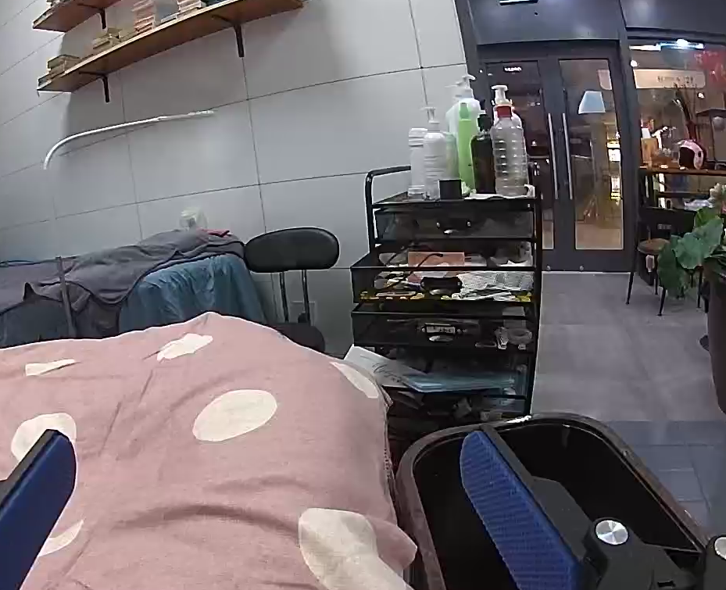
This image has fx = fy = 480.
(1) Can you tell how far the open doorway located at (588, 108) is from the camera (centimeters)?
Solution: About 382.5 cm
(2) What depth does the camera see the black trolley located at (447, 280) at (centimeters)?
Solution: About 81.1 cm
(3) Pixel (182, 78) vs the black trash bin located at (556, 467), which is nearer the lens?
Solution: The black trash bin located at (556, 467)
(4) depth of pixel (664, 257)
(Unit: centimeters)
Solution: About 185.8 cm
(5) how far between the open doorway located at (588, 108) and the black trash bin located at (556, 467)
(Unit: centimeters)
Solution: About 429.9 cm
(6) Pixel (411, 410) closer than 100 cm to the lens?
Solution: Yes
